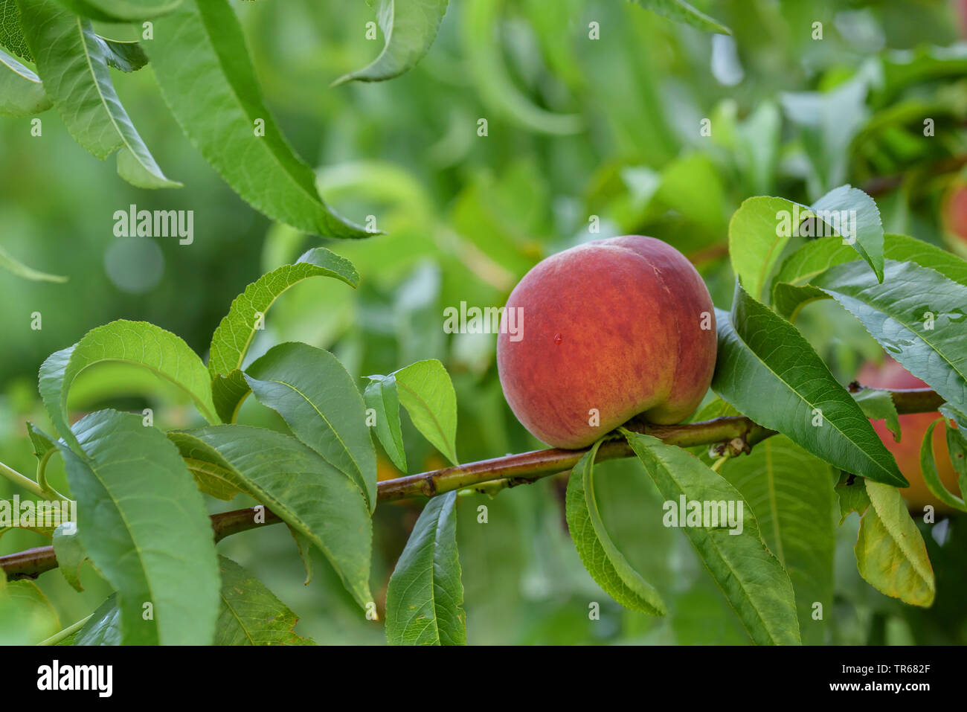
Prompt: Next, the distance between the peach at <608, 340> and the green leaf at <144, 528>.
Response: 15.5 cm.

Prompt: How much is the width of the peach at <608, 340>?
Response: 7.5 cm.

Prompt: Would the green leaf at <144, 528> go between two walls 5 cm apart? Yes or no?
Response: Yes.

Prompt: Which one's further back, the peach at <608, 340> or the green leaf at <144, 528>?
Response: The peach.

